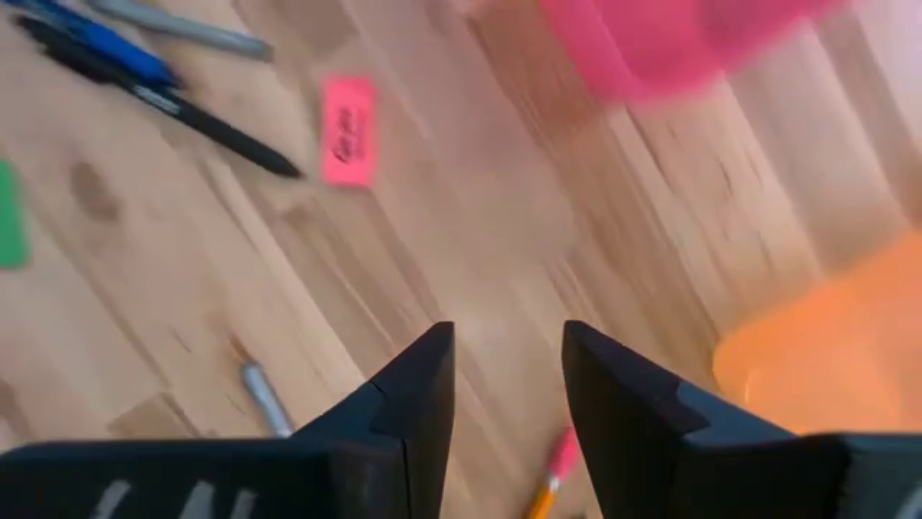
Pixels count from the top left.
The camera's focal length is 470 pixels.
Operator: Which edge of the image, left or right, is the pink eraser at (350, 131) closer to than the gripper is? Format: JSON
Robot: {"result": "left"}
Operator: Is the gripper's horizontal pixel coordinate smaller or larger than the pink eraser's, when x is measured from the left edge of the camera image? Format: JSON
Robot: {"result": "larger"}
